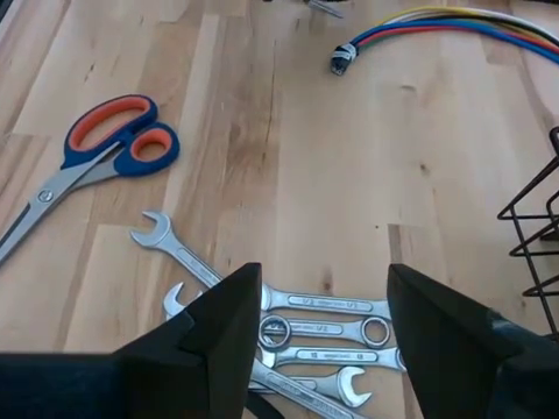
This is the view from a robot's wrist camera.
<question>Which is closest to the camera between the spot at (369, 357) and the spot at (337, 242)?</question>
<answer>the spot at (369, 357)</answer>
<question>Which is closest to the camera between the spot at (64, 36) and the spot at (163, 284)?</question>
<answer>the spot at (163, 284)</answer>
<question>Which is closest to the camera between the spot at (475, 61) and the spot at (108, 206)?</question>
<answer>the spot at (108, 206)</answer>
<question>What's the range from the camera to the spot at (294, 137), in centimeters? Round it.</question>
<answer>33 centimetres</answer>
